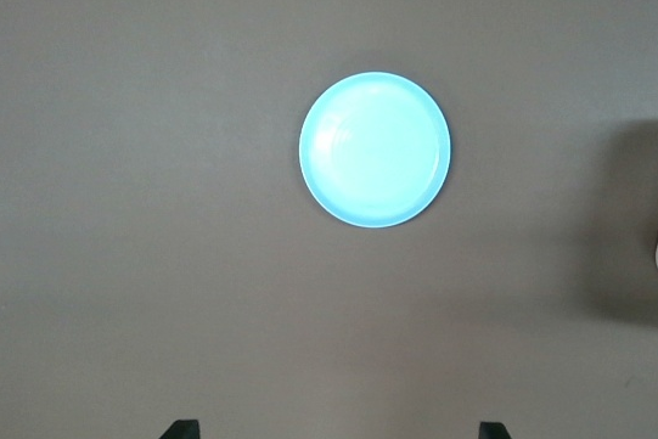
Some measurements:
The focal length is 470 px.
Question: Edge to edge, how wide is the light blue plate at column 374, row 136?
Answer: 18.4 centimetres.

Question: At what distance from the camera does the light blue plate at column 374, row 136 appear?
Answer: 58.1 centimetres.

